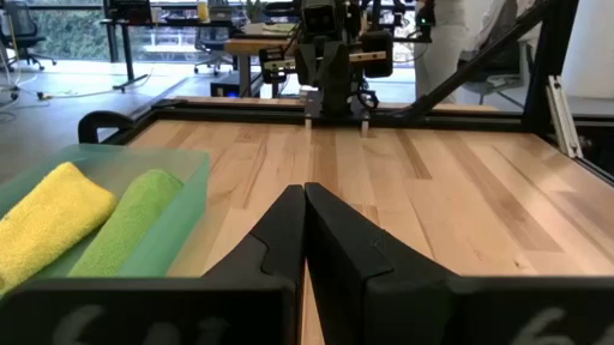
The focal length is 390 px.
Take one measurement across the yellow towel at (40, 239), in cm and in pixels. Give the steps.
Real size ≈ 5.8 cm
Opposite edges: (12, 208), (57, 257)
Size in pixels = √((57 - 12)² + (257 - 208)²) = 67 px
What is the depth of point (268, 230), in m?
0.07
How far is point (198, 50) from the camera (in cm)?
390.9
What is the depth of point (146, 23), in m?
3.58
